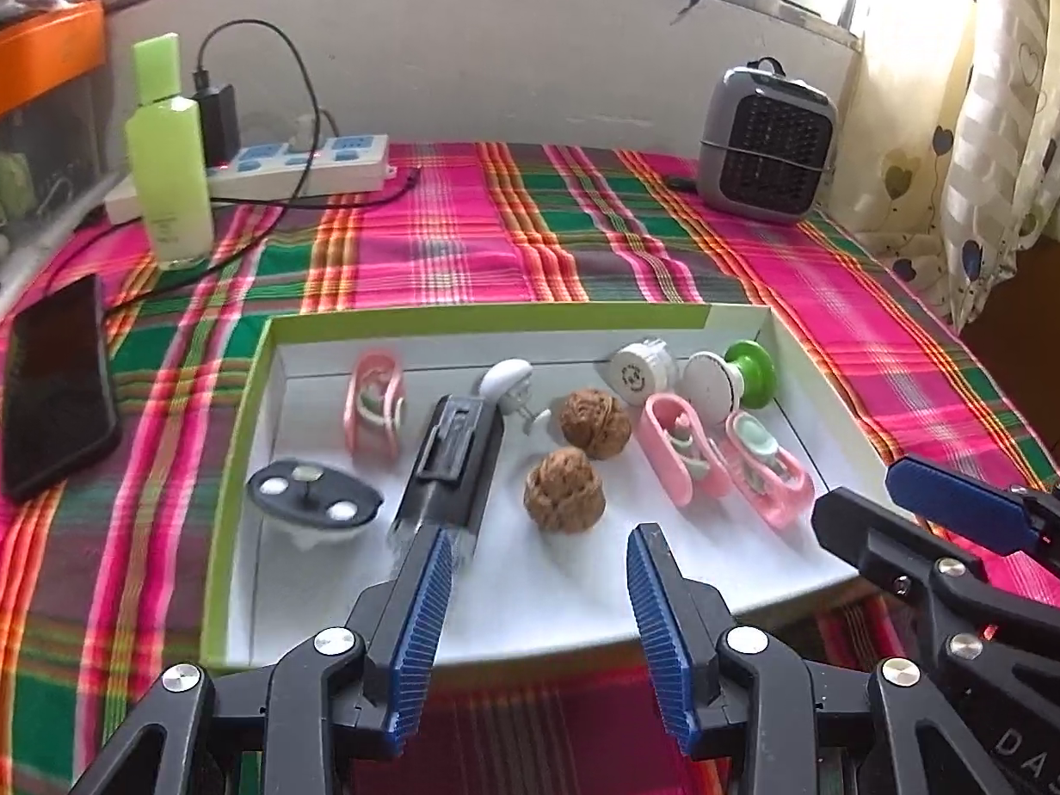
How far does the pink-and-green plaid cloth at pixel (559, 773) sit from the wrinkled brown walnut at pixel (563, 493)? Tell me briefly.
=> They're about 9.0 cm apart.
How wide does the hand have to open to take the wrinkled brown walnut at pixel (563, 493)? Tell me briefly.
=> I'd estimate 2.7 cm.
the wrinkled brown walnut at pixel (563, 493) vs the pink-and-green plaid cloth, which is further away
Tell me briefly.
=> It's the wrinkled brown walnut.
